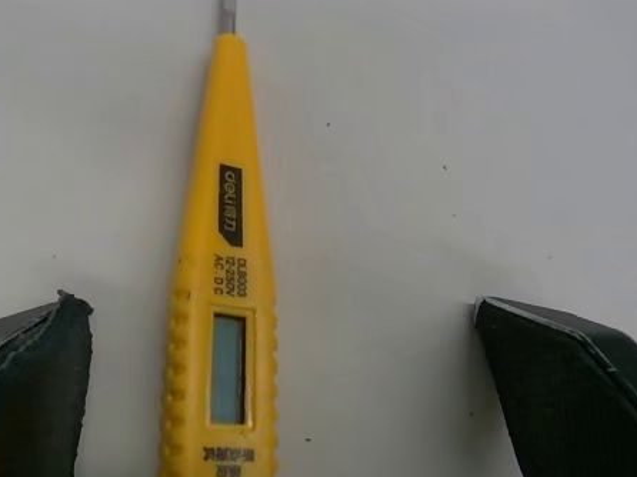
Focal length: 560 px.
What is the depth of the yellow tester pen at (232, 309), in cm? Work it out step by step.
Physical span ≈ 1.6 cm
Edge pixels: (170, 309), (273, 309)
Apparent span = 273 − 170 = 103 px
Depth = focal length × physical span ÷ apparent span = 560 × 1.6 ÷ 103 = 8.7 cm
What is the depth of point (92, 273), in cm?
10.5
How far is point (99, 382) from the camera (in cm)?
10.0
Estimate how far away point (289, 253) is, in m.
0.11
